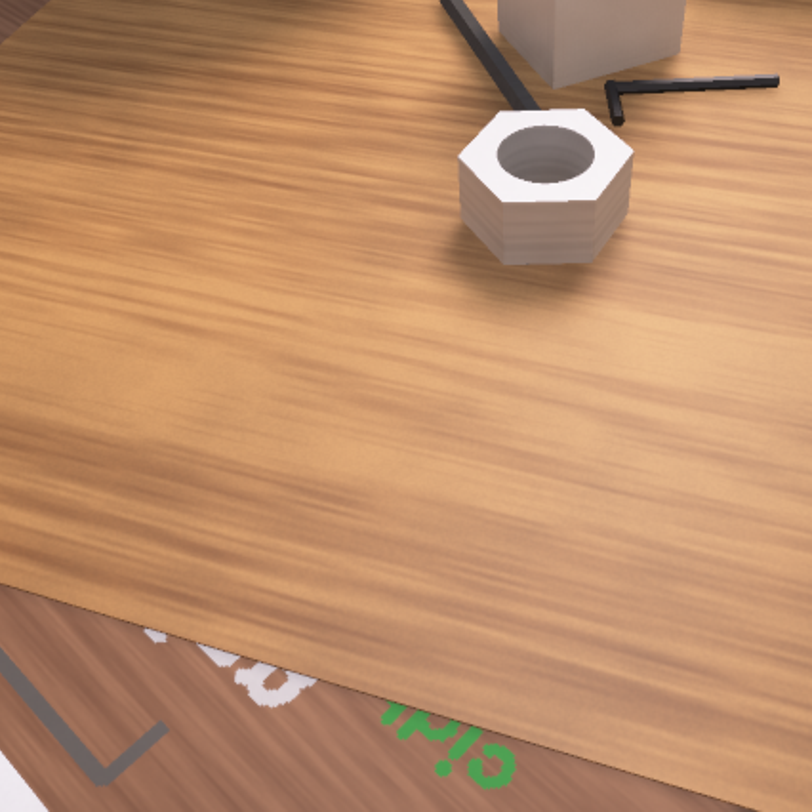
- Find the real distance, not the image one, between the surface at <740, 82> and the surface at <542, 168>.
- 7.6 cm
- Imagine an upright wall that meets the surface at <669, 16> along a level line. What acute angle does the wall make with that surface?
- 0 deg
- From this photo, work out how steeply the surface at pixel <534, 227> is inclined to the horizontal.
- 90 deg
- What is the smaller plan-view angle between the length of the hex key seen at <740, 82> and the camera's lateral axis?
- 1 deg
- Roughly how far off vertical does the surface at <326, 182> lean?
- 90 deg
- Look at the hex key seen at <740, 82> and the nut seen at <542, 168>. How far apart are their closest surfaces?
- 2.3 cm
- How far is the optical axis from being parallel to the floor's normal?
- 41 deg
